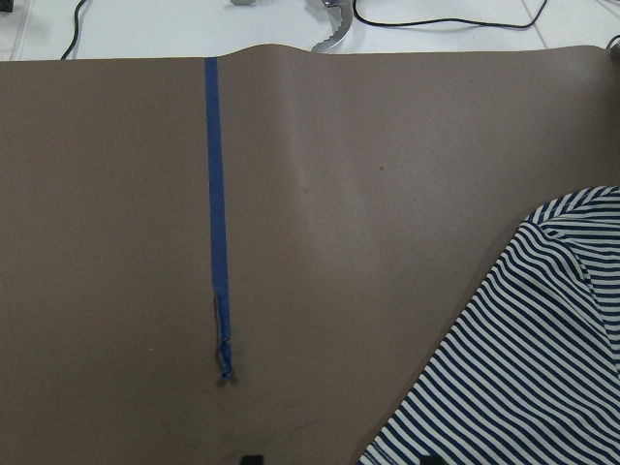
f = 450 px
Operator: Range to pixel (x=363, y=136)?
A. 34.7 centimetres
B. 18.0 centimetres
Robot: A
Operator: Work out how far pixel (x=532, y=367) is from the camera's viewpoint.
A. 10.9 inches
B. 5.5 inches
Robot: A
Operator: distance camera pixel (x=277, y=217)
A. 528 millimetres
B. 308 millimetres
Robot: B
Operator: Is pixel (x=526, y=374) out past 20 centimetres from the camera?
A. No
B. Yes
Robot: B
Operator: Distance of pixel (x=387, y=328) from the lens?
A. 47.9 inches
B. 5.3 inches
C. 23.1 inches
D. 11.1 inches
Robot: D
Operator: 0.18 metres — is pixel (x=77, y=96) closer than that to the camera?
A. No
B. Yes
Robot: A
